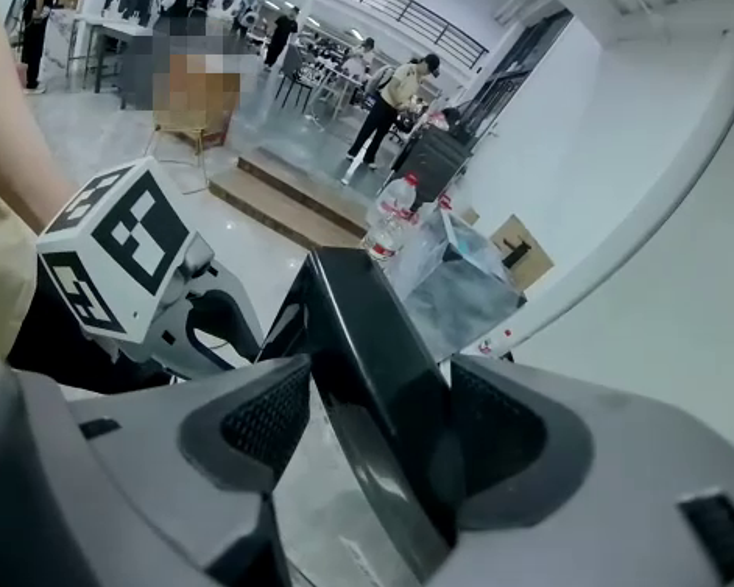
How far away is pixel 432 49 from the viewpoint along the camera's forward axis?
3.552 m

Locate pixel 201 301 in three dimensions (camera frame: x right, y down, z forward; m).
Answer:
(-0.144, 0.012, 0.187)

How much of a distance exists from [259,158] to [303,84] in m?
1.735

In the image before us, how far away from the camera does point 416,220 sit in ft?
4.872

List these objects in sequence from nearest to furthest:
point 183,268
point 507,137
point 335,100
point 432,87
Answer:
point 183,268, point 507,137, point 335,100, point 432,87

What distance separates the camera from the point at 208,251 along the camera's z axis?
15.8 centimetres

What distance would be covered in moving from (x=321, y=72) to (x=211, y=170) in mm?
3440

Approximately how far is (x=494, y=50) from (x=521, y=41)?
2.509 ft

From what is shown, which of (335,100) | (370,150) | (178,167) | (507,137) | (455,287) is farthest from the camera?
(335,100)

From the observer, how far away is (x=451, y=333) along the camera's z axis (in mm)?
1256

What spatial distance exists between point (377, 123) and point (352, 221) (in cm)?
138.4

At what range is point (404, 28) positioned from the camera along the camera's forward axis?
10.808 feet

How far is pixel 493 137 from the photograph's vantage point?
2.091 m

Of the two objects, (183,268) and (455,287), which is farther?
(455,287)

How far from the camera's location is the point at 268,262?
1409mm

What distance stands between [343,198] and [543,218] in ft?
5.064

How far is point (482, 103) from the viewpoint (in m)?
3.328

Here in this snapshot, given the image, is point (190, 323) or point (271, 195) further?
point (271, 195)

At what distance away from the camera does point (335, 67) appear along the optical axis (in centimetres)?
308.2

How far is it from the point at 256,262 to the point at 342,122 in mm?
3398

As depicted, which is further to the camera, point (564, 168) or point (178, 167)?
point (178, 167)

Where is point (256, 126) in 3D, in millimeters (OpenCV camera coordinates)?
(-1263, -1776, 2054)

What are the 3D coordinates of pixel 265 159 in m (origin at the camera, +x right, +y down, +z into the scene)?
(-0.884, -1.102, 1.706)
